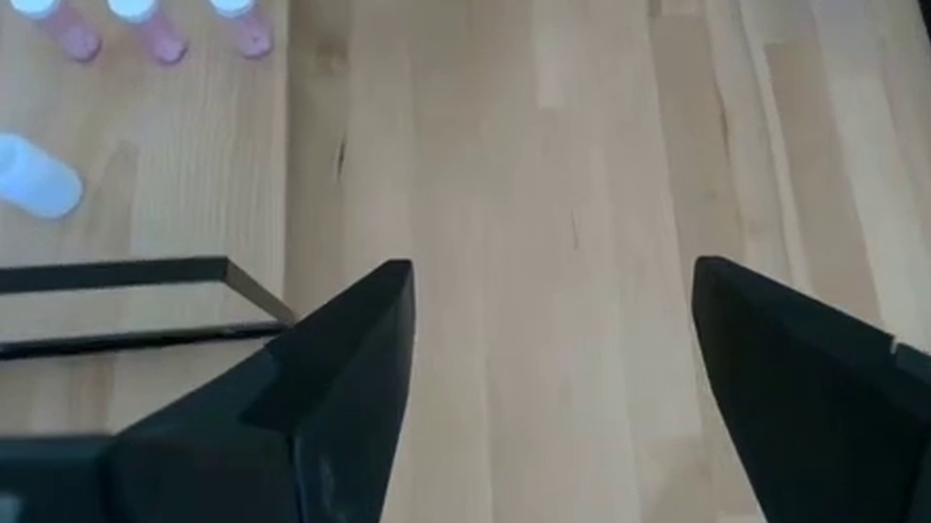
Hit the bottle near column 11, row 168 sideways toward the nearest side edge of the frame. Which way is that, right or left? left
Which side should I shove the bottle near column 11, row 168 from, right or left, so it slides out of the frame across the more distant side edge? left
If this photo were rotated 180 degrees, which would then sit nearer the bottom edge, the bottle near column 11, row 168 or the round cap near column 131, row 1? the round cap
Rotate this image 180 degrees: would the round cap near column 131, row 1 then appear lower than the bottle near column 11, row 168? yes
